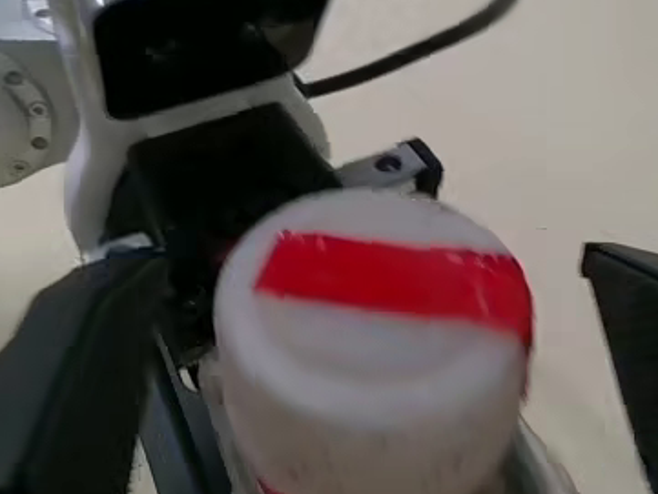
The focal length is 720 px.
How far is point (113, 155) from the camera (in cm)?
15.6
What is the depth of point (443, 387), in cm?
8.6
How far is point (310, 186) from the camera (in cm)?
14.7
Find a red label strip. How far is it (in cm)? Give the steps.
Location: (389, 277)
Edge pixels: (274, 250), (531, 303)
Apparent size = √((531 - 274)² + (303 - 250)²) = 262 px
Real size ≈ 3.5 cm
Depth = focal length · real size / apparent size = 720 · 3.5 / 262 = 9.6 cm
